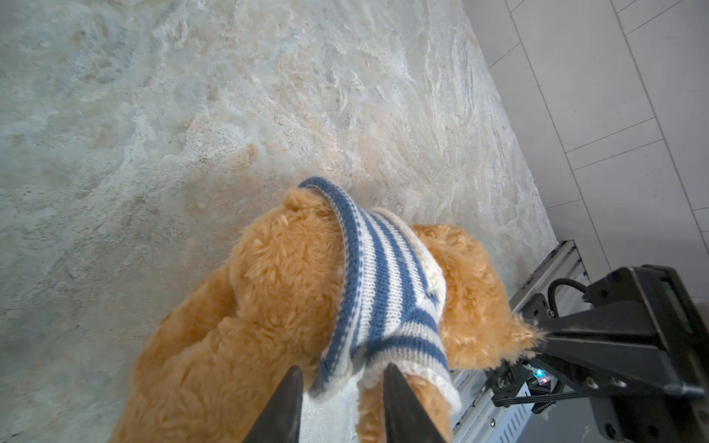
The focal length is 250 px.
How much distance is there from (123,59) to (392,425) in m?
0.314

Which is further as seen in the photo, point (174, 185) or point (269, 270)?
point (174, 185)

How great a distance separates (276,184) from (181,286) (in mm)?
121

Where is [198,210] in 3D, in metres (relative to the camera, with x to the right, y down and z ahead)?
(-0.127, -0.021, 0.220)

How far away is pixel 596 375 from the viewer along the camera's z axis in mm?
164

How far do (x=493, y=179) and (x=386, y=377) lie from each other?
47.7 cm

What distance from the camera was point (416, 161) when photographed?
1.199 feet

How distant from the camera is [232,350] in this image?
107 mm

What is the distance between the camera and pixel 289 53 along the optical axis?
29.5cm

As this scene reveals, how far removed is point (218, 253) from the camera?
0.725 feet

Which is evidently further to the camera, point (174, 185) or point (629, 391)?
point (174, 185)

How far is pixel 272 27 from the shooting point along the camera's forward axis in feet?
0.950

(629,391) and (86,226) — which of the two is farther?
(86,226)

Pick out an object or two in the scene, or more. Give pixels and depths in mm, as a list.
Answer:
- sleeve (406, 345): 106 mm

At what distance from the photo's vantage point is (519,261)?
17.66 inches

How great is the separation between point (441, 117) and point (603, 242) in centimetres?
45.1

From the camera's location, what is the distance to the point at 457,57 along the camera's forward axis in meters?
0.472

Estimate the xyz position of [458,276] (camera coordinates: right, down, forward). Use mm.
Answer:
(75, 25, 160)
